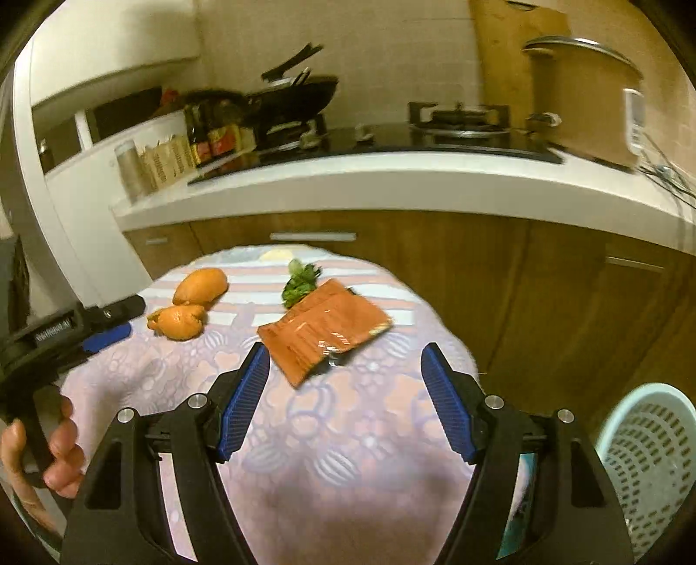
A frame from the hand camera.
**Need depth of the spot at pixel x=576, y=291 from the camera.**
about 282 mm

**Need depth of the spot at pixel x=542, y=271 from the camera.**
about 290 mm

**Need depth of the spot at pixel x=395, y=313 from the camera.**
about 255 mm

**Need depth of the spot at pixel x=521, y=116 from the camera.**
about 432 mm

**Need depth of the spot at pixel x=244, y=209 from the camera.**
about 383 mm

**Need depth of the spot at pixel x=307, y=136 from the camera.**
about 408 mm

